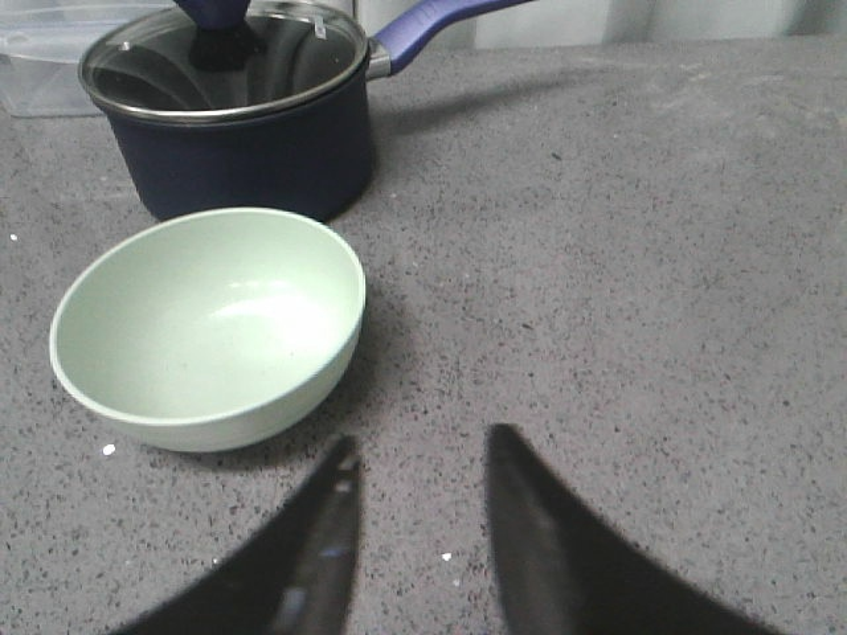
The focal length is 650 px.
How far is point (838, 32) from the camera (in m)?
0.616
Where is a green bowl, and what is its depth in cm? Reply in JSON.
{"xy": [207, 331], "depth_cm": 34.3}
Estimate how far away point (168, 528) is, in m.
0.272
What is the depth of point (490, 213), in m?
0.422
